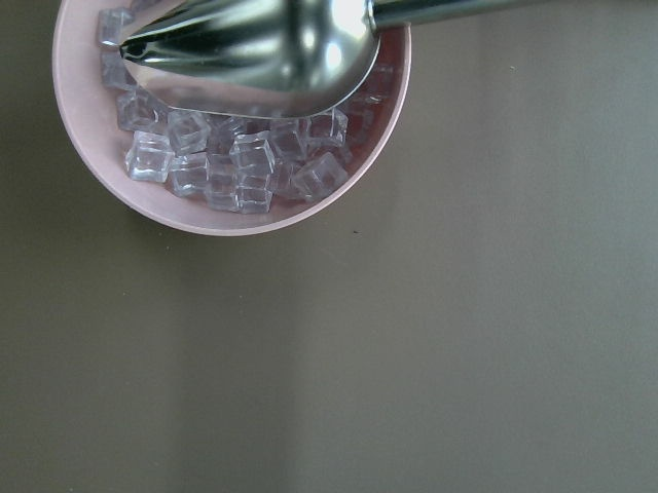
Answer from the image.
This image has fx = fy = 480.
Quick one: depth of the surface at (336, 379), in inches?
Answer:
About 13.8in.
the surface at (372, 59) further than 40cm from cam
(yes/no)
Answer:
No.
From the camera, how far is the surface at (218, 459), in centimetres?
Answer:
About 35.7cm.
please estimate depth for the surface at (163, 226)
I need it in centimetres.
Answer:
About 36.0cm.
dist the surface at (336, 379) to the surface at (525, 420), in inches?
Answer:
About 5.5in.
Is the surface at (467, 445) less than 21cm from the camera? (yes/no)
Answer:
No.
